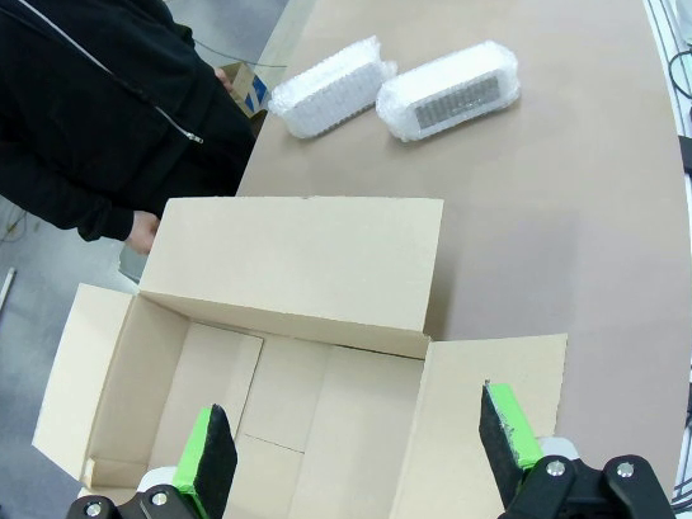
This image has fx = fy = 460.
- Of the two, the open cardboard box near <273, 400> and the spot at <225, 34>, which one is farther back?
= spot at <225, 34>
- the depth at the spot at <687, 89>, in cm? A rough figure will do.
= 60
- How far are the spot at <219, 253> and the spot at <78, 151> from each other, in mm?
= 410
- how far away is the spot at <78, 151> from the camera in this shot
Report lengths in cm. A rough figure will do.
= 67
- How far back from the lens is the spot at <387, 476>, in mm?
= 420
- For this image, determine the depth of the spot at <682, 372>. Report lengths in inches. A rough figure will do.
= 14
